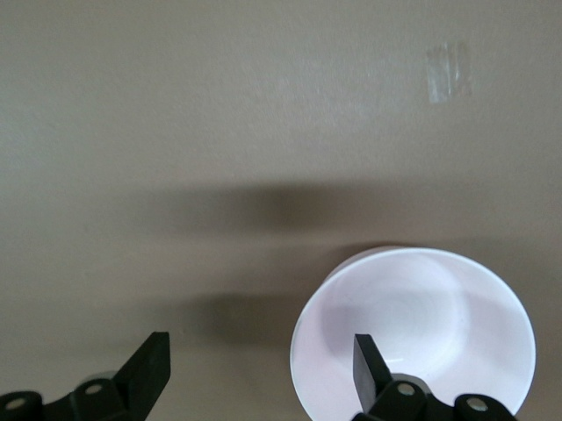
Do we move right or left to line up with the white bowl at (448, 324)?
For the white bowl, it's right.
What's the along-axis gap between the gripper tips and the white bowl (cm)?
4.3 centimetres forward.
